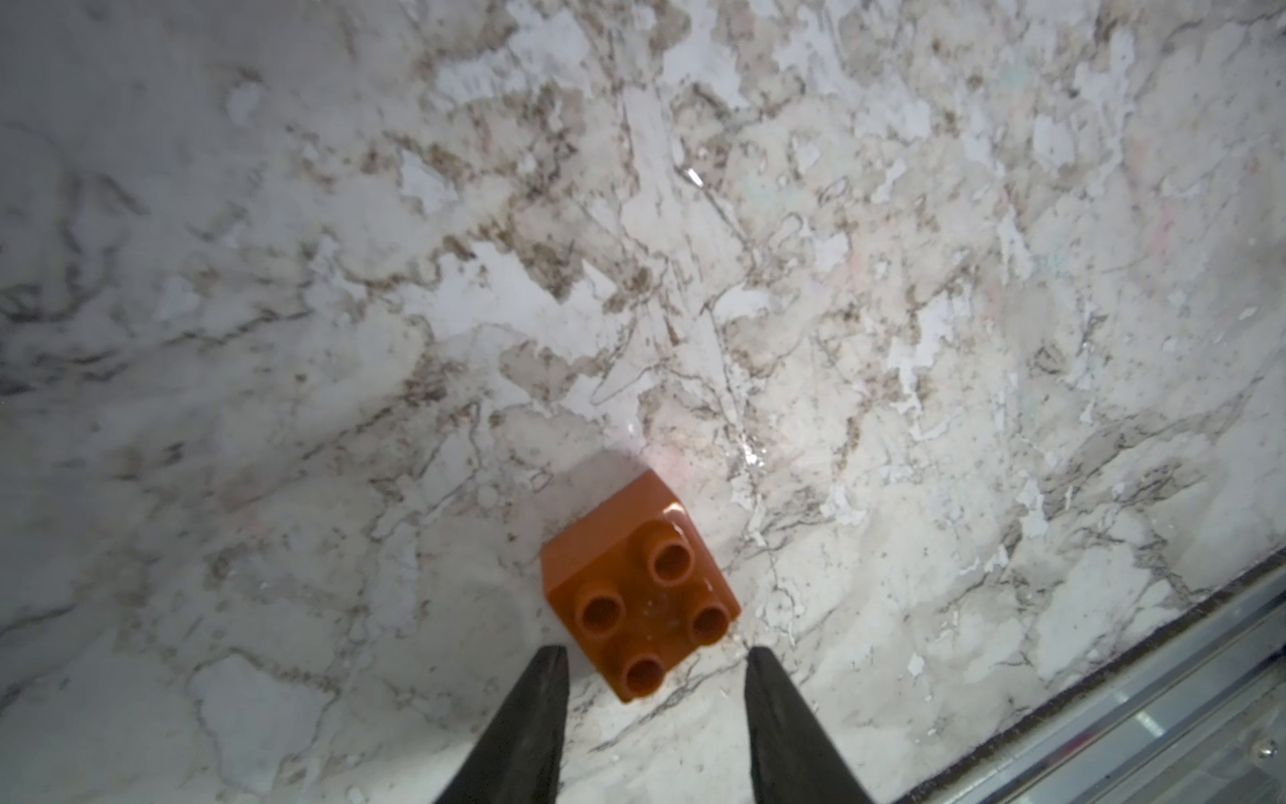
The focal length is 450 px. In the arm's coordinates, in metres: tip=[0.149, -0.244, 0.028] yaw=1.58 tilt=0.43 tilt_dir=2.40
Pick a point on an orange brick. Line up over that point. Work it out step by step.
Orange brick: pixel (641, 590)
Going straight down, the gripper lands at: (649, 665)
Offset right in the picture ≈ -0.002 m
Offset up in the picture ≈ 0.016 m
Picture right, in the arm's axes = (cos(yaw), sin(yaw)) = (cos(1.58), sin(1.58)) = (-0.009, 1.000)
Picture up, in the arm's axes = (-sin(yaw), cos(yaw)) = (-1.000, -0.009)
Move = offset right × picture right + offset up × picture up = -0.002 × (-0.009, 1.000) + 0.016 × (-1.000, -0.009) = (-0.016, -0.002) m
New position = tip + move = (0.149, -0.244) + (-0.016, -0.002) = (0.133, -0.246) m
Distance to move = √((-0.016)² + (-0.002)²) = 0.016 m
Lined up before the move (within 0.02 m)? 0.016 < 0.02, so yes
